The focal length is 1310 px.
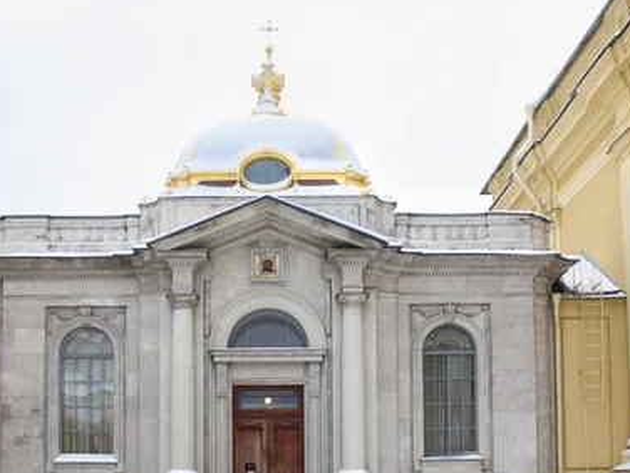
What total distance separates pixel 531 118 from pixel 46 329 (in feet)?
47.4

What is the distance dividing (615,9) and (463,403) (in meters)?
8.68

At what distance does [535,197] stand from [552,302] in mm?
8536

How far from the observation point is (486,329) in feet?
89.4

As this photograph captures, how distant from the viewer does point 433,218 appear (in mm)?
27584

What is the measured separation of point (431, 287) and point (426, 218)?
1.47 m

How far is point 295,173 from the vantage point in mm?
28764

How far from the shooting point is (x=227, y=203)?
2723cm

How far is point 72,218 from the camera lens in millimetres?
27317

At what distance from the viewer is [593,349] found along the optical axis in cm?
2727

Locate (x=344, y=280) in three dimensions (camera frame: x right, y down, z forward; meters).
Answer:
(0.59, 0.90, 26.41)

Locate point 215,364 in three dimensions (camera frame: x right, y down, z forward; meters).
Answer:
(-2.03, 2.61, 26.59)

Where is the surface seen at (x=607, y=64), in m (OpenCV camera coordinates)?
(5.88, -3.46, 26.68)

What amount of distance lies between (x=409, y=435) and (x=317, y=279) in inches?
146

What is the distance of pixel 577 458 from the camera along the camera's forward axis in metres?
27.0

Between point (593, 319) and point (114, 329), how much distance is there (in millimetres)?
9954

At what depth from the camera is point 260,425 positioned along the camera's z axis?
26749 mm

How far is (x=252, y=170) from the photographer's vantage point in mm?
28859
